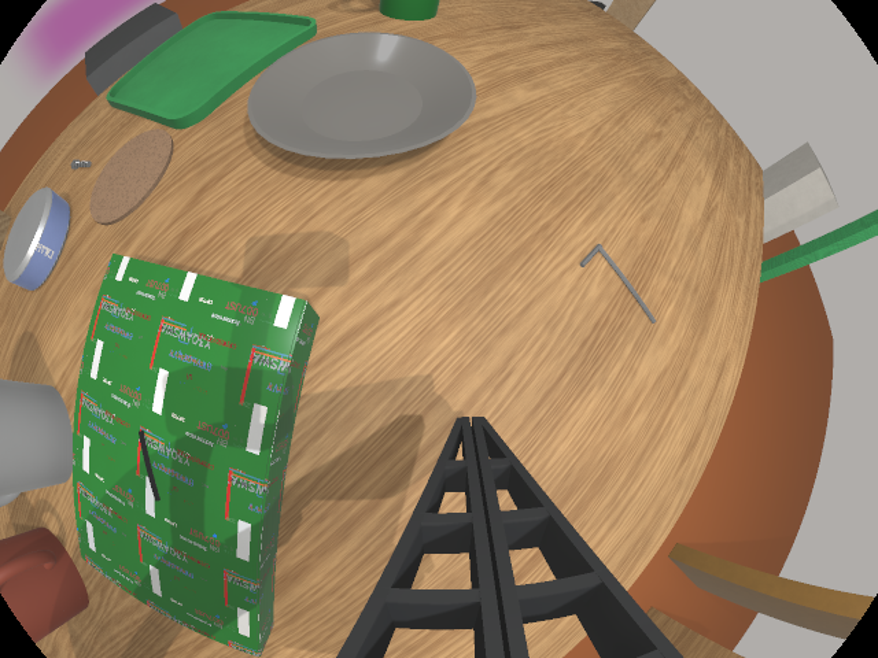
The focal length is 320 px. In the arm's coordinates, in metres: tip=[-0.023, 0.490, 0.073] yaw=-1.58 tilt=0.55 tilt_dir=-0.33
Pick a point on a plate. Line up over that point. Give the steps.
Plate: pixel (361, 96)
Where the gripper would land: (443, 414)
Offset right in the image ≈ -0.060 m
Offset up in the image ≈ 0.212 m
Image right, in the arm's axes = (cos(yaw), sin(yaw)) = (cos(-1.58), sin(-1.58)) = (-0.009, -1.000)
Image up, in the arm's axes = (-sin(yaw), cos(yaw)) = (1.000, -0.009)
Move = offset right · image right + offset up · image up = -0.060 · (-0.009, -1.000) + 0.212 · (1.000, -0.009) = (0.213, 0.058) m
Target = tip + move = (-0.023, 0.490) + (0.213, 0.058) = (0.190, 0.548) m
Length of the move = √(0.213² + 0.058²) = 0.221 m
Lined up before the move (within 0.02 m)? 0.221 ≥ 0.02, so no
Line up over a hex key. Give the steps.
Hex key: pixel (620, 274)
Where the gripper would land: (443, 414)
Offset right in the image ≈ 0.124 m
Offset up in the image ≈ 0.086 m
Image right, in the arm's axes = (cos(yaw), sin(yaw)) = (cos(-1.58), sin(-1.58)) = (-0.009, -1.000)
Image up, in the arm's axes = (-sin(yaw), cos(yaw)) = (1.000, -0.009)
Move = offset right · image right + offset up · image up = 0.124 · (-0.009, -1.000) + 0.086 · (1.000, -0.009) = (0.085, -0.125) m
Target = tip + move = (-0.023, 0.490) + (0.085, -0.125) = (0.062, 0.365) m
Length of the move = √(0.085² + (-0.125)²) = 0.151 m
Lined up before the move (within 0.02 m)? 0.151 ≥ 0.02, so no
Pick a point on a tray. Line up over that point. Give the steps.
Tray: pixel (207, 65)
Where the gripper would land: (443, 414)
Offset right in the image ≈ -0.228 m
Offset up in the image ≈ 0.293 m
Image right, in the arm's axes = (cos(yaw), sin(yaw)) = (cos(-1.58), sin(-1.58)) = (-0.009, -1.000)
Image up, in the arm's axes = (-sin(yaw), cos(yaw)) = (1.000, -0.009)
Move = offset right · image right + offset up · image up = -0.228 · (-0.009, -1.000) + 0.293 · (1.000, -0.009) = (0.295, 0.225) m
Target = tip + move = (-0.023, 0.490) + (0.295, 0.225) = (0.272, 0.715) m
Length of the move = √(0.295² + 0.225²) = 0.371 m
Lined up before the move (within 0.02 m)? 0.371 ≥ 0.02, so no
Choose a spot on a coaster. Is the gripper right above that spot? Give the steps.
Coaster: pixel (131, 176)
Where the gripper would land: (443, 414)
Offset right in the image ≈ -0.240 m
Offset up in the image ≈ 0.154 m
Image right, in the arm's axes = (cos(yaw), sin(yaw)) = (cos(-1.58), sin(-1.58)) = (-0.009, -1.000)
Image up, in the arm's axes = (-sin(yaw), cos(yaw)) = (1.000, -0.009)
Move = offset right · image right + offset up · image up = -0.240 · (-0.009, -1.000) + 0.154 · (1.000, -0.009) = (0.156, 0.239) m
Target = tip + move = (-0.023, 0.490) + (0.156, 0.239) = (0.133, 0.729) m
Length of the move = √(0.156² + 0.239²) = 0.285 m
Lined up (within 0.02 m)? 0.285 ≥ 0.02, so no
